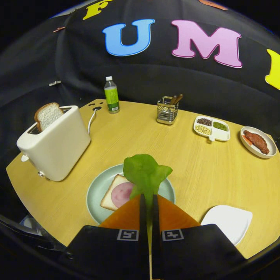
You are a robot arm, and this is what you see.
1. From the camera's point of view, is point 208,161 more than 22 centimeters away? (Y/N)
Y
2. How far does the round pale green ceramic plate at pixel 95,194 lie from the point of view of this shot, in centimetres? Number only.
26.5
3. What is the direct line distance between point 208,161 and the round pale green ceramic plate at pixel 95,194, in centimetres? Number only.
34.5
